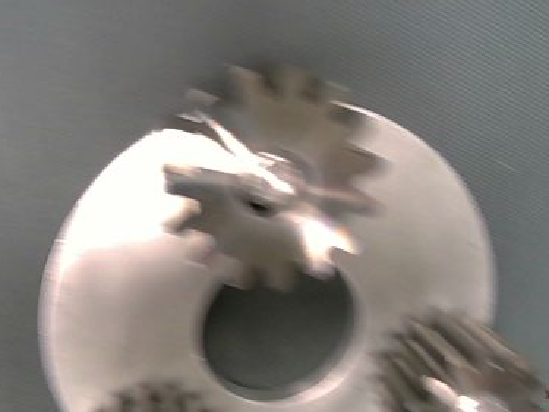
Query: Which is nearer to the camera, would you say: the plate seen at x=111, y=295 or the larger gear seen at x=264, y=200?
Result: the larger gear
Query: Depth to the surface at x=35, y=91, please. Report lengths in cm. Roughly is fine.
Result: 14 centimetres
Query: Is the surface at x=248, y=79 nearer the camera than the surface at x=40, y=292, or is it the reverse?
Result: the surface at x=248, y=79
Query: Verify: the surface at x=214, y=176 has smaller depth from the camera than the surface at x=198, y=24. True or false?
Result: true
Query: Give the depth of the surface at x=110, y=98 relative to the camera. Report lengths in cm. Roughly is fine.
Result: 15 centimetres
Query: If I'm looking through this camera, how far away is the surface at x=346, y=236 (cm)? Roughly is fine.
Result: 13 centimetres
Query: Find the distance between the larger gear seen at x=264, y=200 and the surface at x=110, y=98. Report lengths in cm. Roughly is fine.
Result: 5 centimetres
